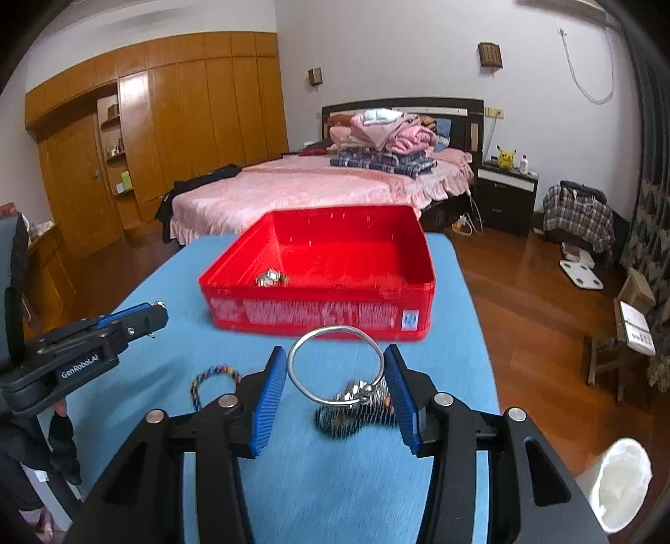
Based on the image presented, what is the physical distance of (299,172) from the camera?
1.398m

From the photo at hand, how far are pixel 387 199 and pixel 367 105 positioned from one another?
1893 mm

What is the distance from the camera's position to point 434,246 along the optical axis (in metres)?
0.415

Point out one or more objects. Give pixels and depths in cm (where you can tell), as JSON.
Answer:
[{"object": "pink bed", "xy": [302, 188], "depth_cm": 101.7}, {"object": "white bin", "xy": [620, 486]}, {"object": "silver bangle", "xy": [335, 364]}, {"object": "open red box", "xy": [318, 312], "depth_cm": 23.6}, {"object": "multicoloured bead bracelet", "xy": [214, 377]}]

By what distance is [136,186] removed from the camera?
2115 mm

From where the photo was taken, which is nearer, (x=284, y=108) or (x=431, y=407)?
(x=431, y=407)

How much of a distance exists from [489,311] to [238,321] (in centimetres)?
104.4

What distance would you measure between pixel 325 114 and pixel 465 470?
11.024 ft

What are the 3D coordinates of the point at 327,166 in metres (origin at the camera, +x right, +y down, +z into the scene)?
(-0.049, -0.749, 1.494)

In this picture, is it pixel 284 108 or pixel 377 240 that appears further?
pixel 284 108

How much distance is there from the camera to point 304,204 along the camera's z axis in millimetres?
850

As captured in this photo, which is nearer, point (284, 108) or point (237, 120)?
point (237, 120)

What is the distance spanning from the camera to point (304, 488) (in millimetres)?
136

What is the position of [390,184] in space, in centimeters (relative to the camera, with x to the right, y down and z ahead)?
(25.2, -46.2, 109.1)

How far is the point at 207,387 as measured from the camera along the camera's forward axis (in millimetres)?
213

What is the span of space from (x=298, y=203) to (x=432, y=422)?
0.872m

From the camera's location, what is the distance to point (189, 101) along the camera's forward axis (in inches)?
83.22

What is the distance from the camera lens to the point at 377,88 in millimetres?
2047
